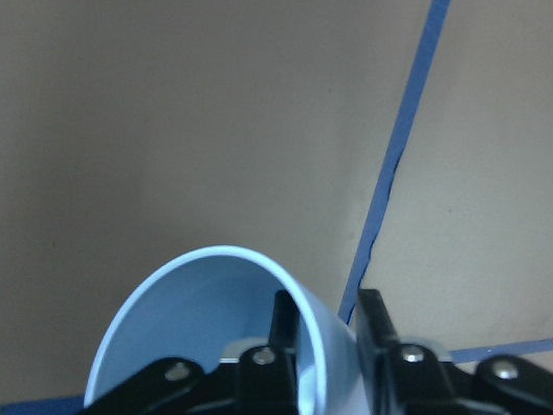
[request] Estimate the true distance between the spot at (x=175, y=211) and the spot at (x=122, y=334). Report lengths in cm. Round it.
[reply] 5 cm or so.
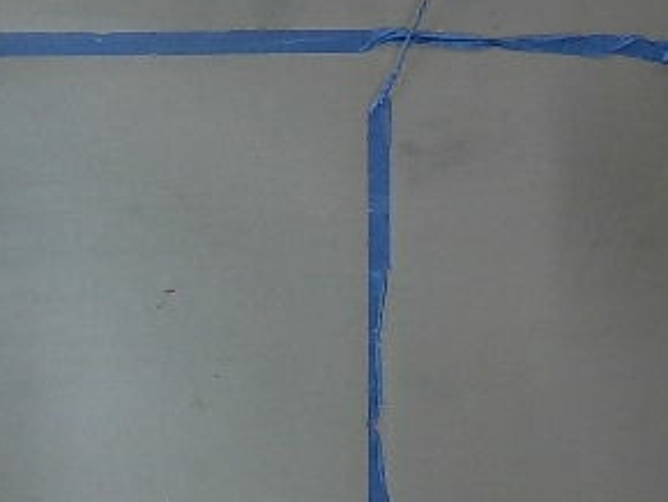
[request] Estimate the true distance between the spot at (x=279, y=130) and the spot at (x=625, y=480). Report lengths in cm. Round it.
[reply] 22 cm or so.
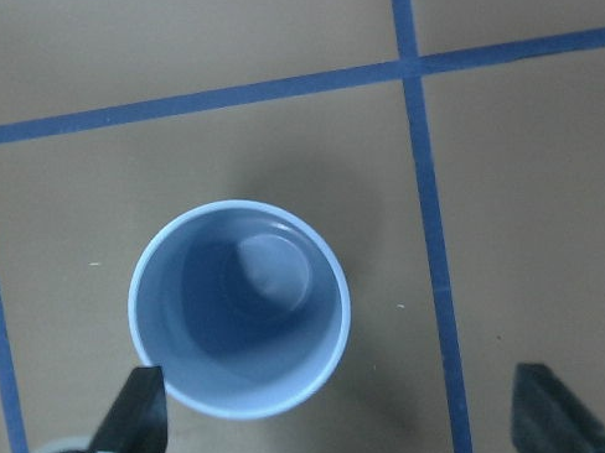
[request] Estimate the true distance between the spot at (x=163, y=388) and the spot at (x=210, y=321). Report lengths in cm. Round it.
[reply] 14 cm or so.
